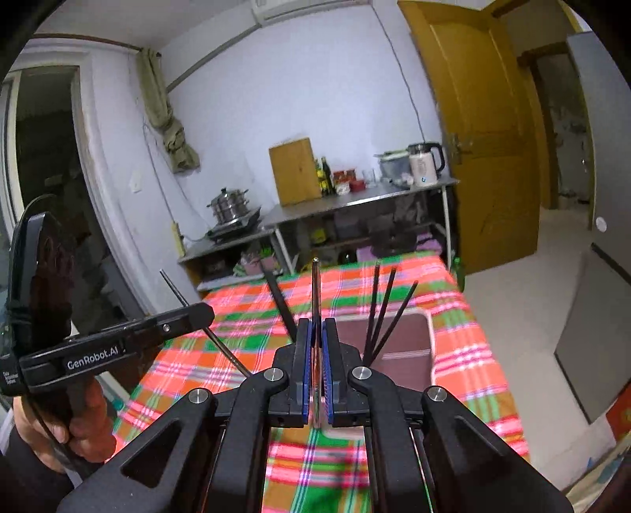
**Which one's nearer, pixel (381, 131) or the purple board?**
No purple board in view.

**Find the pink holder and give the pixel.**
(411, 341)

